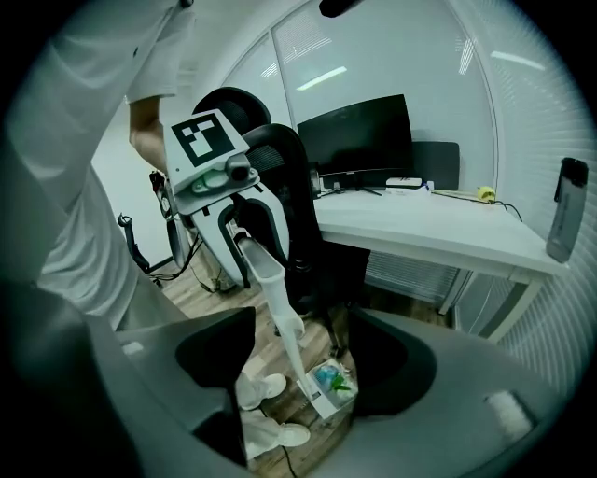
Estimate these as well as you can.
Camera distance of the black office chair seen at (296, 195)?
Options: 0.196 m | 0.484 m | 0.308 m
0.308 m
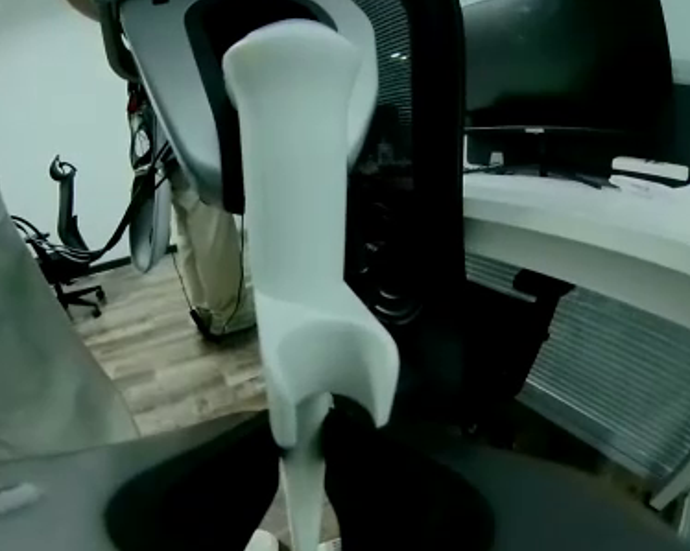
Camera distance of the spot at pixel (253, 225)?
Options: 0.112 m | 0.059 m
0.059 m
